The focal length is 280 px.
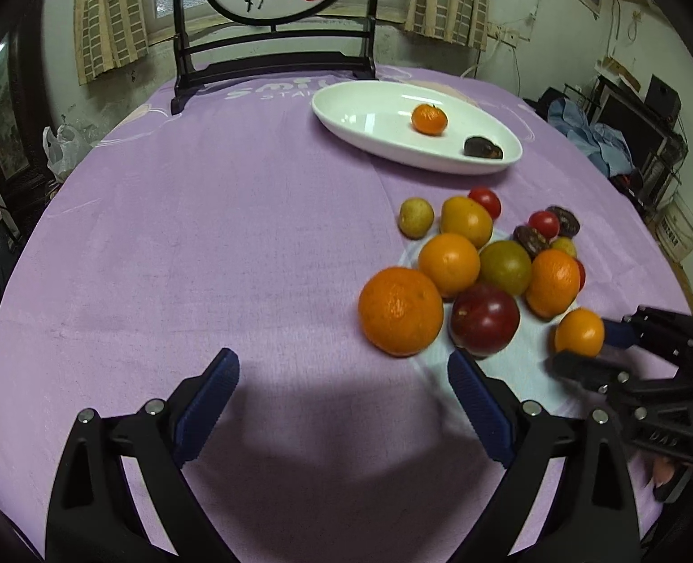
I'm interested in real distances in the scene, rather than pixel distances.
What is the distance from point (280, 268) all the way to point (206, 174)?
13.3cm

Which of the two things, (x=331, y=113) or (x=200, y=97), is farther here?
(x=200, y=97)

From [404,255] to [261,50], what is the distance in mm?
1076

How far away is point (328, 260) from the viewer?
0.561 feet

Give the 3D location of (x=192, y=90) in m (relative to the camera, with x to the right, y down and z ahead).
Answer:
(-0.289, -0.356, 0.366)

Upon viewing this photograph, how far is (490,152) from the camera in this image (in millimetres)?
235

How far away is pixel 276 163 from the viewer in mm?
228

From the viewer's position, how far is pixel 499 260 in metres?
0.146

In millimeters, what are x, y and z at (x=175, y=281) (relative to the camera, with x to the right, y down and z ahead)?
(-108, 1, 150)

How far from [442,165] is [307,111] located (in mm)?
194

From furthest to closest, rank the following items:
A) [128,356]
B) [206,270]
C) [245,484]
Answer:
[206,270] → [128,356] → [245,484]

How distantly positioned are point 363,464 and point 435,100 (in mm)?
446

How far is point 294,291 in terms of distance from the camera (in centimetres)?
15.6

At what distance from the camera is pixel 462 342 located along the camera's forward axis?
5.10 inches

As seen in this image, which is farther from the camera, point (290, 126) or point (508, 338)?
point (290, 126)

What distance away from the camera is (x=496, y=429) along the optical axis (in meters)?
0.067

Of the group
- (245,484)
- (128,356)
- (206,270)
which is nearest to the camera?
(245,484)

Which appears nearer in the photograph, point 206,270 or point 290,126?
point 206,270

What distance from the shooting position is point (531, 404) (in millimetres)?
67

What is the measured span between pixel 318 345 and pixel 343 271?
1.97 inches

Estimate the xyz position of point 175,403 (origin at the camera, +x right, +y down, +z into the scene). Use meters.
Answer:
(-0.054, 0.039, 0.069)

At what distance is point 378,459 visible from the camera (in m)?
0.107

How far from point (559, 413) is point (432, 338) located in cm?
10.5
